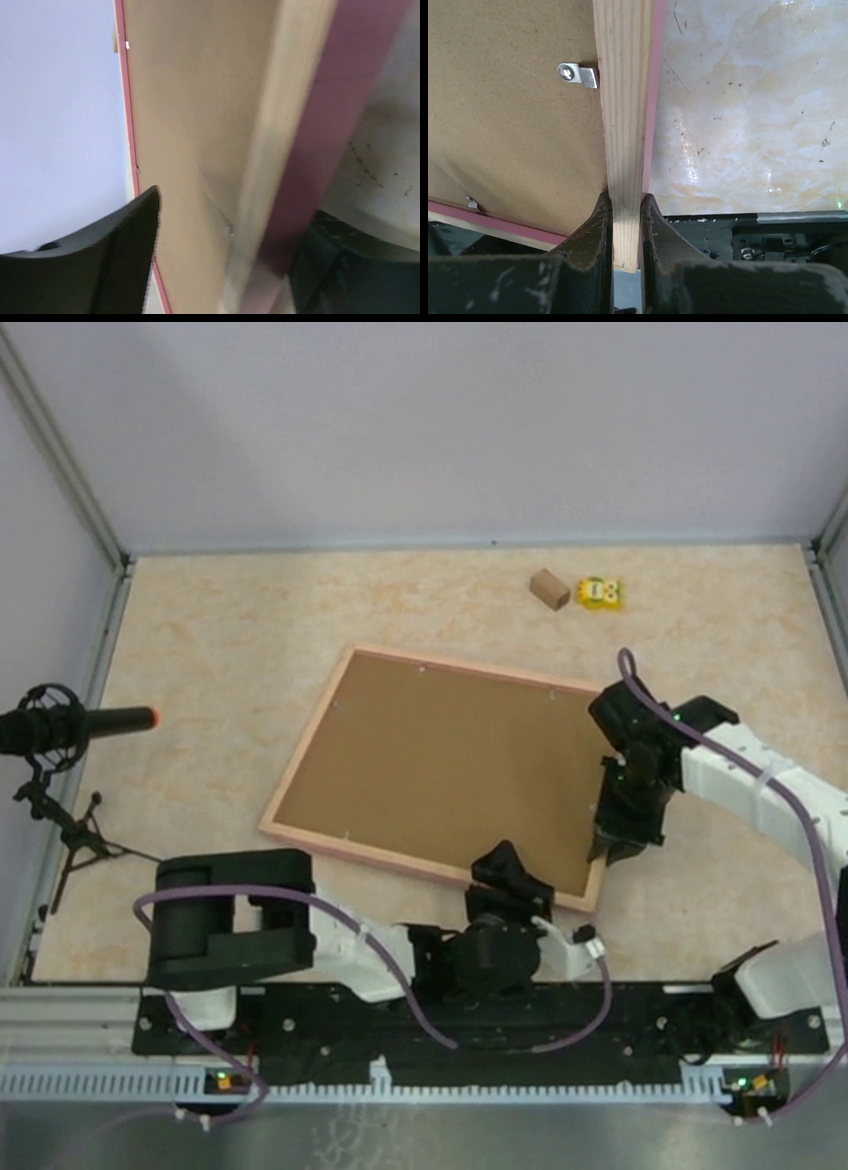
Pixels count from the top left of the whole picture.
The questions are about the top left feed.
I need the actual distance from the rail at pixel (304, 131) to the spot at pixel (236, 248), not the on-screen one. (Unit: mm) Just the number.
59
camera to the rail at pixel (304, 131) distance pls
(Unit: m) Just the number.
0.077
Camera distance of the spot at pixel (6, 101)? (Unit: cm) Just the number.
59.3
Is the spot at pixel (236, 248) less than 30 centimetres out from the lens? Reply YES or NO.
YES.
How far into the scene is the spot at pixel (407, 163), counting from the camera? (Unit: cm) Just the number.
10.8
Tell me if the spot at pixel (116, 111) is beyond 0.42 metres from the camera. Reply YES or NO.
YES.
